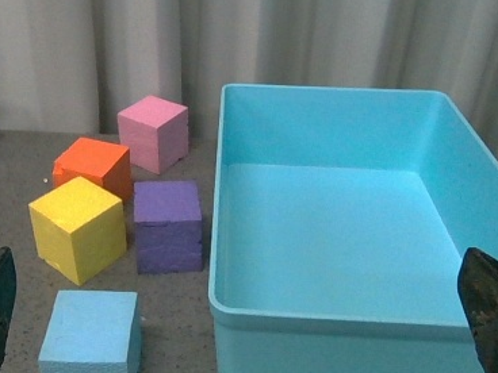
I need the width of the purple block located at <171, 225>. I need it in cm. 5.8
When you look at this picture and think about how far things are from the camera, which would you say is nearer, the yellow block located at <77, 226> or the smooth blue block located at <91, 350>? smooth blue block
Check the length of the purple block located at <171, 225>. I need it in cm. 8.2
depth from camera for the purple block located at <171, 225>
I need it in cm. 46.0
